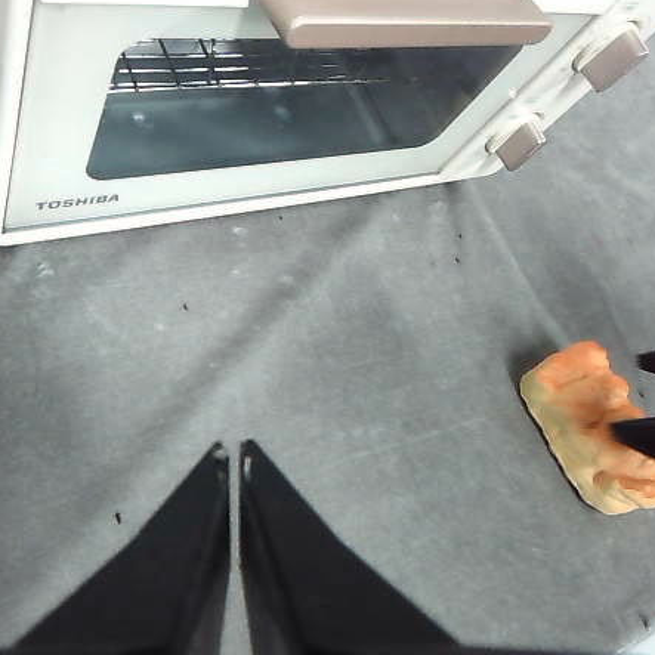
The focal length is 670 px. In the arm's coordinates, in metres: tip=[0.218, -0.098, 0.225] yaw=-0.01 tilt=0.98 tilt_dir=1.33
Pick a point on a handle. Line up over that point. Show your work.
Handle: at (315, 12)
Where the gripper would land: (87, 608)
Gap right in the picture ≈ 0.028 m
Gap up in the picture ≈ 0.153 m
Picture right, in the arm's axes = (cos(yaw), sin(yaw)) = (cos(-0.01), sin(-0.01)) = (1.000, -0.010)
Picture up, in the arm's axes = (-sin(yaw), cos(yaw)) = (0.010, 1.000)
Move = gap right · picture right + gap up · picture up = 0.028 · (1.000, -0.010) + 0.153 · (0.010, 1.000) = (0.030, 0.153) m
New position = tip + move = (0.218, -0.098) + (0.030, 0.153) = (0.248, 0.055) m
Distance to move = √(0.030² + 0.153²) = 0.156 m
Already lined up (within 0.02 m)? 0.156 ≥ 0.02, so no
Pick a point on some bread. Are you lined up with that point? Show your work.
Bread: at (571, 392)
Where the gripper would land: (87, 608)
Gap right in the picture ≈ 0.274 m
Gap up in the picture ≈ 0.129 m
Picture right, in the arm's axes = (cos(yaw), sin(yaw)) = (cos(-0.01), sin(-0.01)) = (1.000, -0.010)
Picture up, in the arm's axes = (-sin(yaw), cos(yaw)) = (0.010, 1.000)
Move = gap right · picture right + gap up · picture up = 0.274 · (1.000, -0.010) + 0.129 · (0.010, 1.000) = (0.275, 0.126) m
New position = tip + move = (0.218, -0.098) + (0.275, 0.126) = (0.493, 0.028) m
Distance to move = √(0.275² + 0.126²) = 0.302 m
Lined up (within 0.02 m)? 0.302 ≥ 0.02, so no
